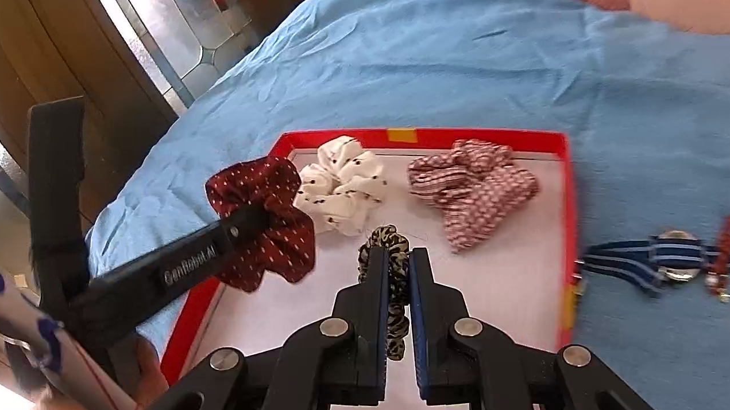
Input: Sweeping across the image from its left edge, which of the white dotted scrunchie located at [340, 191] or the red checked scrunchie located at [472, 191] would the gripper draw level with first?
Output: The white dotted scrunchie
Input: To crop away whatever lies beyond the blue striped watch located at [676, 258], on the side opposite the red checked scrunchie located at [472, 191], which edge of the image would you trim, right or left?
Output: Right
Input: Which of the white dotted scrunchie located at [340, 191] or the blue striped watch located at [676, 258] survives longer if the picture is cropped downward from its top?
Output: The blue striped watch
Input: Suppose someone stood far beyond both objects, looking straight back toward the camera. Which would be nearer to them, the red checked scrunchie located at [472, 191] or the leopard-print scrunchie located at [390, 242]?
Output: The red checked scrunchie
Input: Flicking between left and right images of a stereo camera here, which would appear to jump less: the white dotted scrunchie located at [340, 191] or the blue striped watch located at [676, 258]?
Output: The white dotted scrunchie
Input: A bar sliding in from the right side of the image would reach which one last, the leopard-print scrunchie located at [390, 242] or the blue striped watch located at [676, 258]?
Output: The leopard-print scrunchie
